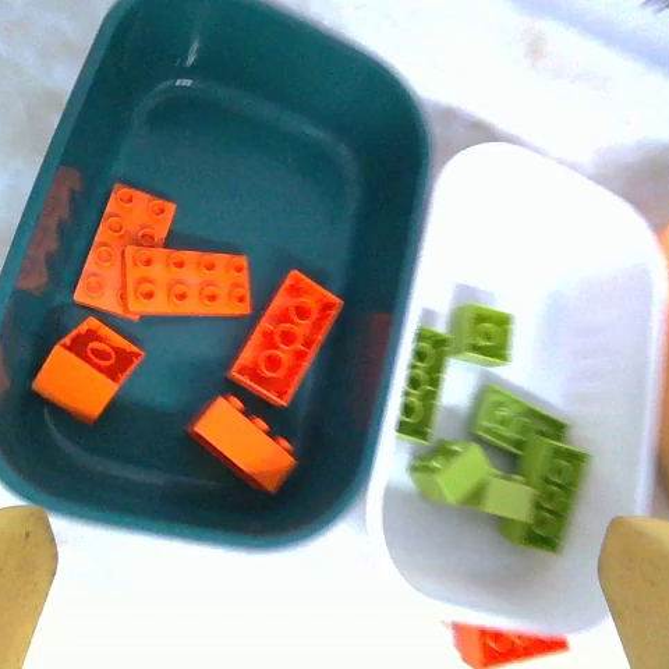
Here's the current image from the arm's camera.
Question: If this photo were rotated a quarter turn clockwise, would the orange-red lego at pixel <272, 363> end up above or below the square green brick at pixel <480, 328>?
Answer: Above

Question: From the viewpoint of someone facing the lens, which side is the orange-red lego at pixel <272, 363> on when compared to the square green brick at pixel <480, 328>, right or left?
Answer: Right

